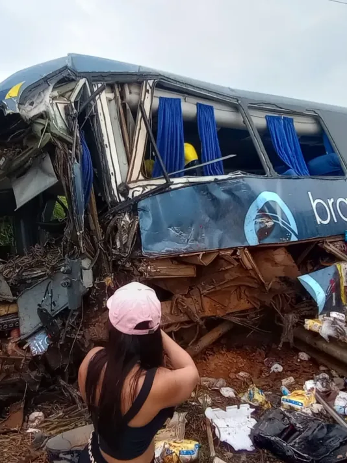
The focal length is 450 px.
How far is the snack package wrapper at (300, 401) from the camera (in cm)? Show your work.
Opposite edges: (280, 398), (316, 401)
Real span ≈ 31.5 cm
Span in the image = sqrt((316 - 280)^2 + (401 - 398)^2) = 36 px
Depth = focal length * real span / span in the image = 450 * 31.5 / 36 = 393.8 cm
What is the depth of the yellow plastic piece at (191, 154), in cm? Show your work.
Opposite edges: (185, 142), (186, 165)
Real span ≈ 26.5 cm
Span in the image = sqrt((186 - 185)^2 + (165 - 142)^2) = 23 px
Depth = focal length * real span / span in the image = 450 * 26.5 / 23 = 518.5 cm
